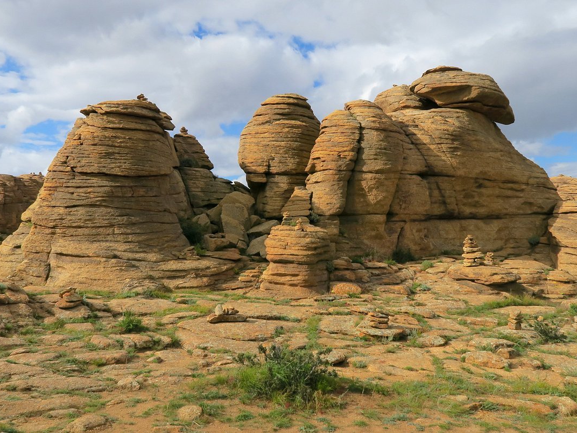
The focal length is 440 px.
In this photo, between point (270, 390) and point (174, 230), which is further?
point (174, 230)

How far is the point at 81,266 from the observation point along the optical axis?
20.2 metres

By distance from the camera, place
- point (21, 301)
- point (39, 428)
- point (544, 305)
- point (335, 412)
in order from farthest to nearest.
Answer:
point (544, 305) → point (21, 301) → point (335, 412) → point (39, 428)

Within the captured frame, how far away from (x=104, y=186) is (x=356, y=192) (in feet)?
44.8

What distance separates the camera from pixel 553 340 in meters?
13.9

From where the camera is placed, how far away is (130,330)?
560 inches

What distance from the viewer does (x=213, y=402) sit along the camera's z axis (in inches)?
361

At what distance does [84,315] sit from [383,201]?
56.2 feet

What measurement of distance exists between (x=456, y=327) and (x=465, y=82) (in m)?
18.2

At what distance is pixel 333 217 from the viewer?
25.4 m

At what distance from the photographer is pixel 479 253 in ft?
72.7

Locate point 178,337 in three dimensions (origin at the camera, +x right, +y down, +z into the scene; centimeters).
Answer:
(-342, 379, 1379)

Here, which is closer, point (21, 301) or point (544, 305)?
point (21, 301)

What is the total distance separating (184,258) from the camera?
2202 cm

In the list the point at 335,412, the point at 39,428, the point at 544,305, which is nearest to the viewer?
the point at 39,428

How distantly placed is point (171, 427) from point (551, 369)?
9785mm

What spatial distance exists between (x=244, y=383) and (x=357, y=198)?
1745 cm

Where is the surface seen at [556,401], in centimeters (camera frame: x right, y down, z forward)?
(575, 396, 943)

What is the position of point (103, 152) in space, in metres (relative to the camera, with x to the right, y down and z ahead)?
(-9.06, -3.15, 21.68)

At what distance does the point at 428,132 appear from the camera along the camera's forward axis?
2799cm

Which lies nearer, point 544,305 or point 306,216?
point 544,305

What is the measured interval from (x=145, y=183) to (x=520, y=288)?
64.2ft

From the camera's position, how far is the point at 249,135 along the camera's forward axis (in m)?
28.8
